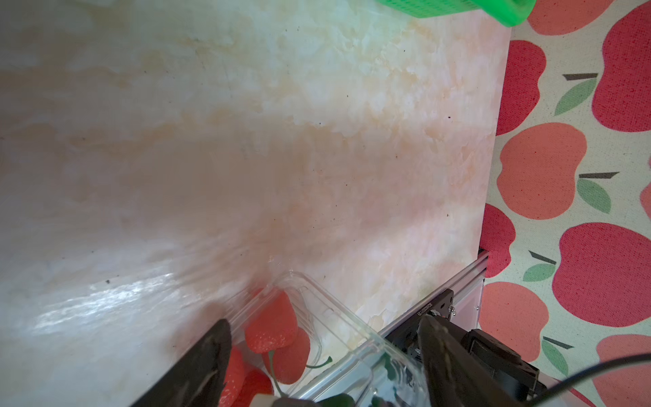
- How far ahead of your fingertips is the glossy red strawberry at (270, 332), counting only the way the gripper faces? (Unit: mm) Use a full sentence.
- For the fingertips to be even with the glossy red strawberry at (270, 332), the arm must advance 49 millimeters.
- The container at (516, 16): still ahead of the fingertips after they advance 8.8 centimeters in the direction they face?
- yes
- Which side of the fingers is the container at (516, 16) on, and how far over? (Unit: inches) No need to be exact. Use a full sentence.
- Lining my fingers up with the container at (516, 16) takes a sideways move of 6 inches to the right.
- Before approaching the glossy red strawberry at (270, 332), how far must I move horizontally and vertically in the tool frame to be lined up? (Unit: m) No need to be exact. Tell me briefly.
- Go 0.04 meters to the left and 0.07 meters down.
